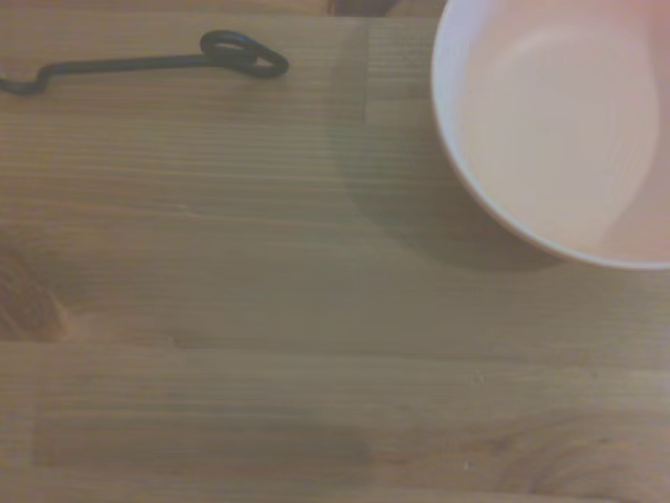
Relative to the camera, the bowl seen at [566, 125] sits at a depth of 254 millimeters.
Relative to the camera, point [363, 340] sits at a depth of 248 millimeters.
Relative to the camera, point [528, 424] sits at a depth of 240 millimeters.
